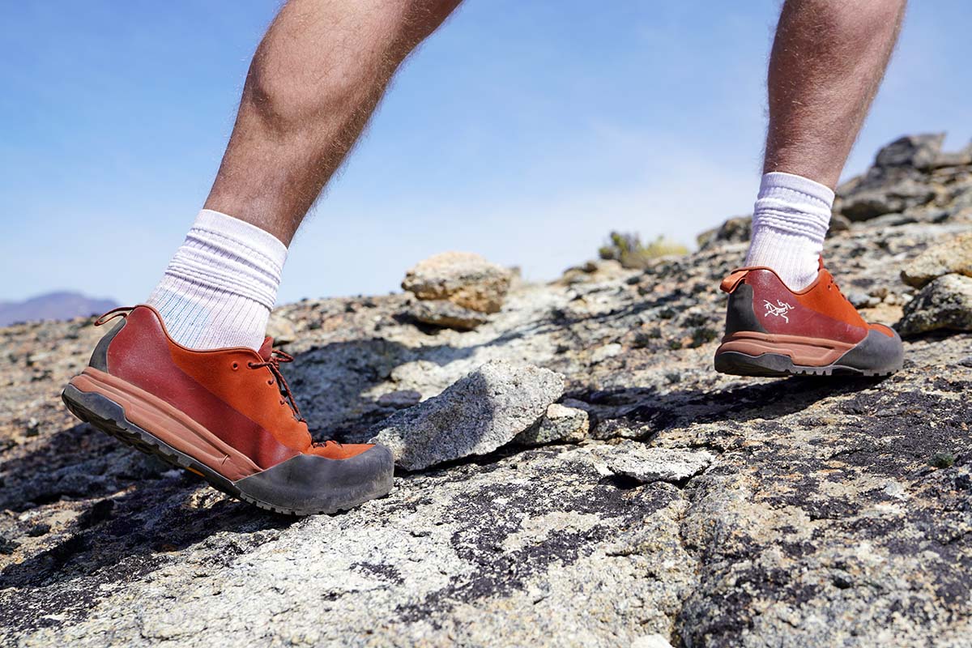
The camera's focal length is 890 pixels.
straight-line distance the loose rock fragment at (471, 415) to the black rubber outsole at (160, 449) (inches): 12.9
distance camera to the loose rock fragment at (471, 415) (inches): 37.2
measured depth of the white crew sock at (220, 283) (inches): 29.9
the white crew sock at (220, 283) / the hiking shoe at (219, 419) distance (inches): 4.7
